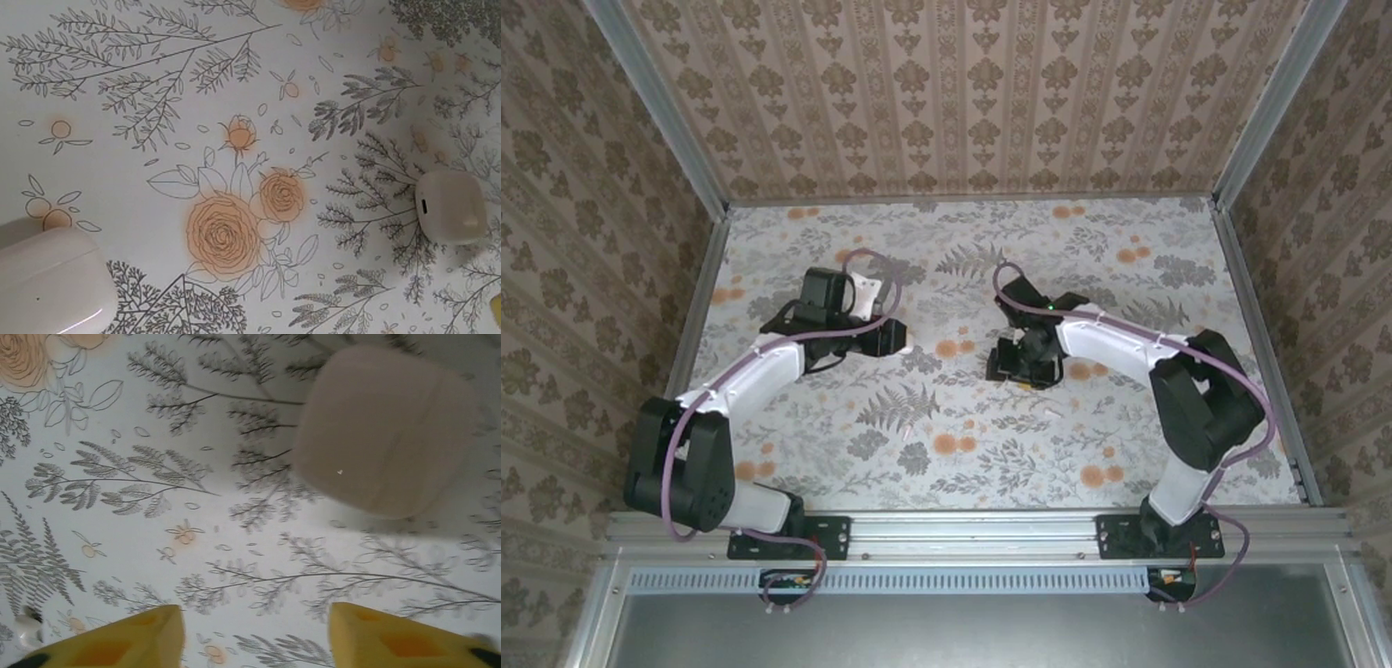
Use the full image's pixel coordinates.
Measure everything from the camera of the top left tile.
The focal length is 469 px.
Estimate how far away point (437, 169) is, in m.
0.303
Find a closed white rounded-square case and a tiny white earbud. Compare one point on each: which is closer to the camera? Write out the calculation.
Closed white rounded-square case: at (27, 298), depth ≈ 16.5 cm
Tiny white earbud: at (449, 204), depth ≈ 27.3 cm
Compare the depths: 16.5 < 27.3
Closer: closed white rounded-square case
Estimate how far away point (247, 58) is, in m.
0.257
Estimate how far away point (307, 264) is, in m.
0.243
